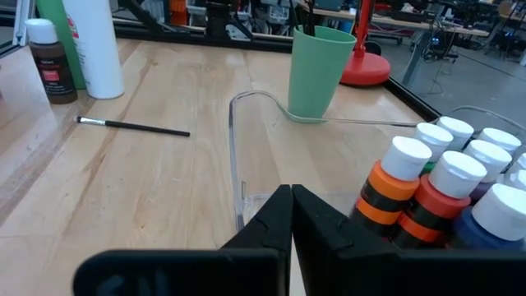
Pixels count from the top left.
In a horizontally flipped copy of this photo, is the green cup to the left or right of the white cap seen at (408, 154)?
(1) right
(2) left
1
Which one, the green cup or the white cap seen at (408, 154), is not the leftmost of the two?
(1) the white cap
(2) the green cup
1
Calling sorted(objects, key=lambda o: o.y) on pixel coordinates with y pointing down, which is last, the white cap seen at (408, 154) or the green cup?
(1) the white cap
(2) the green cup
1
Starting from the middle of the photo, should the arm slide right or left to touch the brown bottle seen at (48, 52)?
(1) right
(2) left
2
